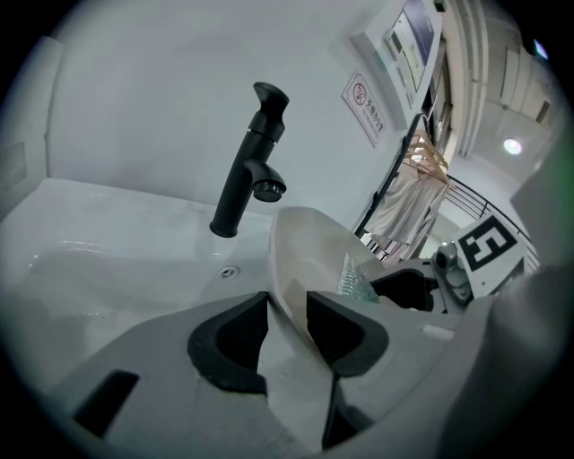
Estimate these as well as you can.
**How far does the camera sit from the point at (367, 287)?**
14.8 cm

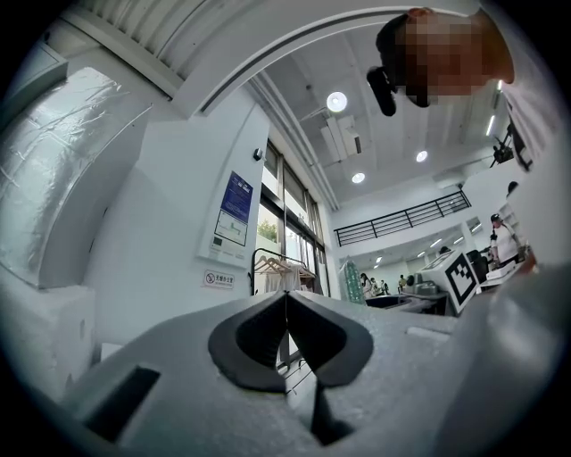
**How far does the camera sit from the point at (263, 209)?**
234.1 cm

